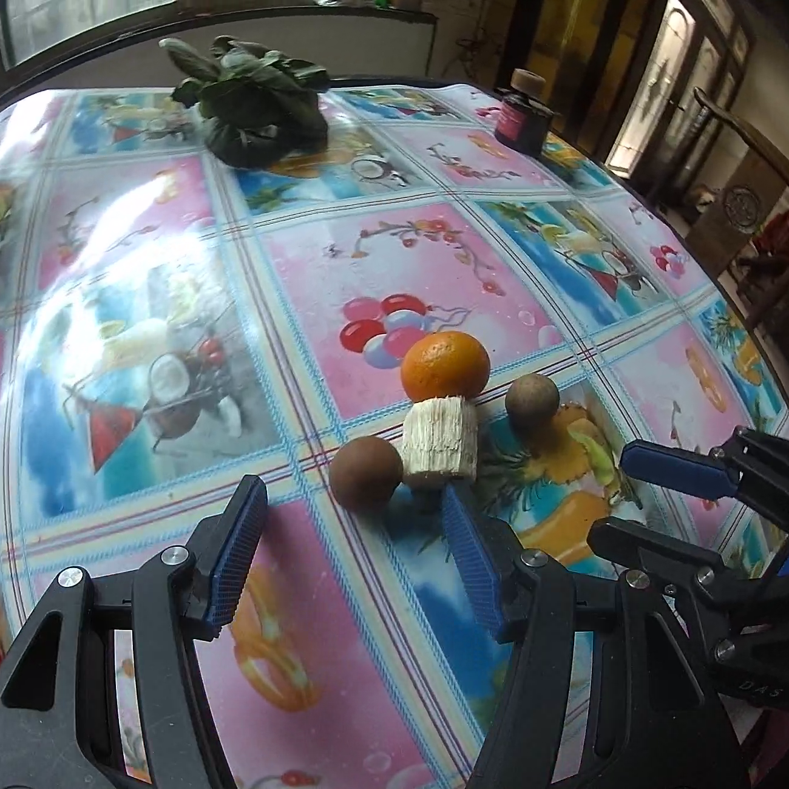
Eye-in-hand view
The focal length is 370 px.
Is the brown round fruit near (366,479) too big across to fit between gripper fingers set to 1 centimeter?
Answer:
Yep
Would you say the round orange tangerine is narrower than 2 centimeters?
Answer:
Nope
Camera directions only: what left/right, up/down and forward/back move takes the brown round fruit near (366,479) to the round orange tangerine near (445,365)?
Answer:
2.8 centimeters right, 3.6 centimeters up and 1.3 centimeters forward
